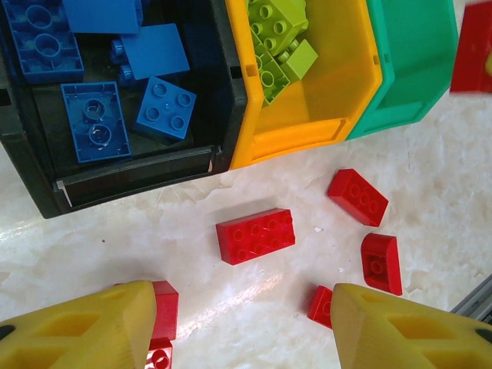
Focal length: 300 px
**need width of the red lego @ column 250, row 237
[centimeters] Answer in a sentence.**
The estimated width of the red lego @ column 250, row 237 is 3.4 cm.

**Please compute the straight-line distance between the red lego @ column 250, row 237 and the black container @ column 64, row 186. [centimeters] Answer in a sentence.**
The direct distance between the red lego @ column 250, row 237 and the black container @ column 64, row 186 works out to 13.9 cm.

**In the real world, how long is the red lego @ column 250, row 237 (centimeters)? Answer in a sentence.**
Tip to tip, the red lego @ column 250, row 237 measures about 6.5 cm.

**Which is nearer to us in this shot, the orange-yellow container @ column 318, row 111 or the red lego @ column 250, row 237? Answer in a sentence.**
Comparing how far the orange-yellow container @ column 318, row 111 and the red lego @ column 250, row 237 are from the camera, the nearer is the red lego.

